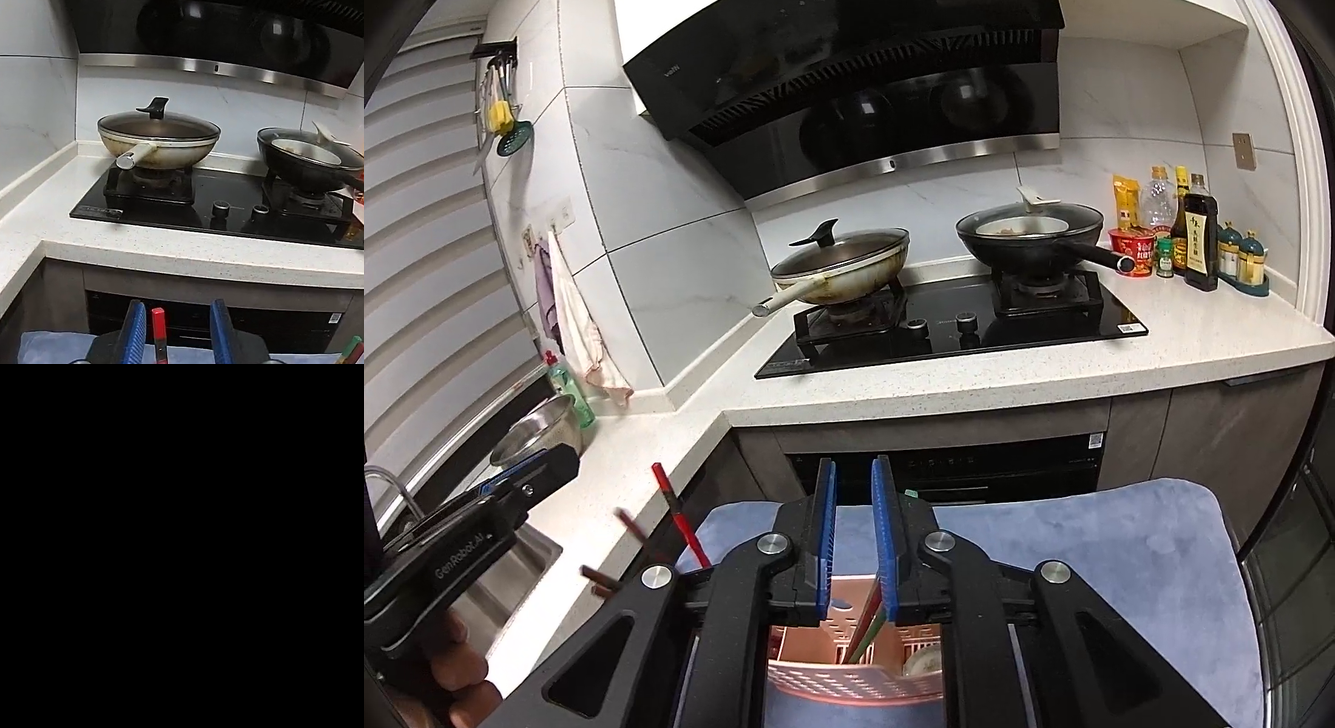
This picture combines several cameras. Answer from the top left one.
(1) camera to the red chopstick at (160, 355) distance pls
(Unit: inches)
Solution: 7.6
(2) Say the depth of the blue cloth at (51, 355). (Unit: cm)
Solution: 38.3
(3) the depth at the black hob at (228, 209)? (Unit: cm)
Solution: 71.4
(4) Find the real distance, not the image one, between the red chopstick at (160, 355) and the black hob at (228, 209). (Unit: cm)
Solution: 53.6
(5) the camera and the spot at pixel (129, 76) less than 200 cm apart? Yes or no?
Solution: Yes.
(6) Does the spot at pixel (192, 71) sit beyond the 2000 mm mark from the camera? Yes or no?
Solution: No.
